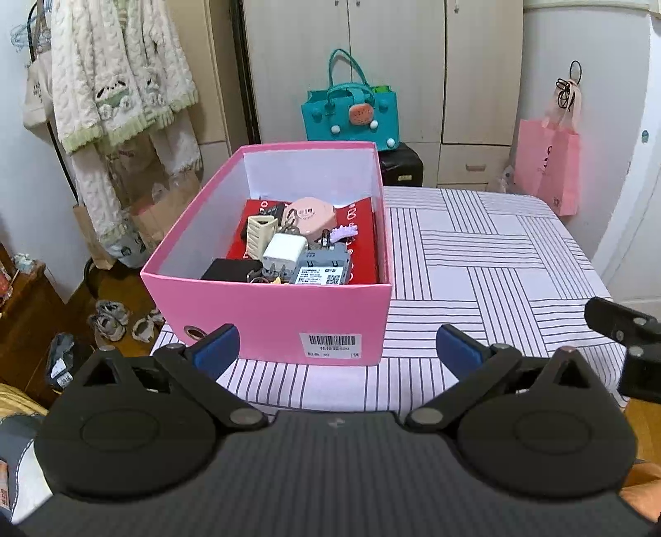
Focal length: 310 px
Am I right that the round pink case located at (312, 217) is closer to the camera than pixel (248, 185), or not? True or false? True
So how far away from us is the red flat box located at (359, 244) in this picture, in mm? Roughly 373 millimeters
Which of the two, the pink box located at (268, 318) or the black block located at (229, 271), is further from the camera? The black block
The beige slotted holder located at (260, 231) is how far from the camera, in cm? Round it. Roughly 35 centimeters
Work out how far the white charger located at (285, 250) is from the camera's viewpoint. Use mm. Roughly 344 millimeters
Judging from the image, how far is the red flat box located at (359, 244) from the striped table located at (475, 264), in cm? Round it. Roughly 16 centimeters
